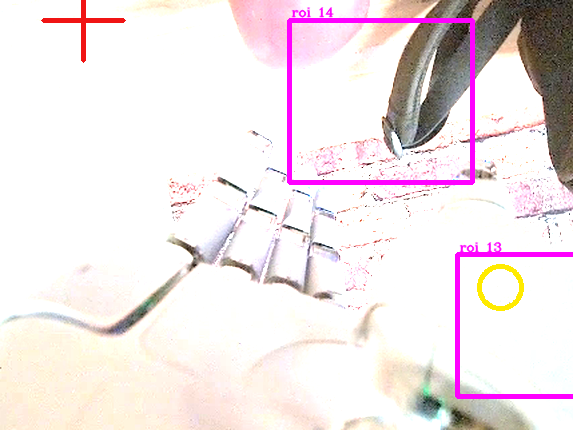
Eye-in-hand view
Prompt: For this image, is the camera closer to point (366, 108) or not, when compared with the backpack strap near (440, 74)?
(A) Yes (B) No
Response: (B)

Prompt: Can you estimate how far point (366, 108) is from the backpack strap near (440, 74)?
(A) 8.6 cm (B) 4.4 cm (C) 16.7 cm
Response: (C)

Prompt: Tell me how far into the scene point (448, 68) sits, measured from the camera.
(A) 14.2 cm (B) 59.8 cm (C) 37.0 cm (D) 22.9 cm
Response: (D)

